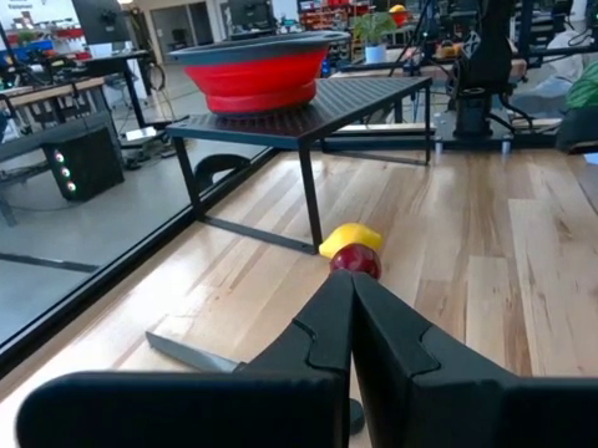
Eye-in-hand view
- viewer distance to the spot at pixel x=290, y=357: 62 mm
- true distance the spot at pixel x=13, y=52 to the spot at pixel x=405, y=407: 3871 mm
- the spot at pixel x=325, y=117 to the spot at pixel x=246, y=341 dist: 251 mm
- the spot at pixel x=104, y=49 depth from viewpoint: 3631 mm
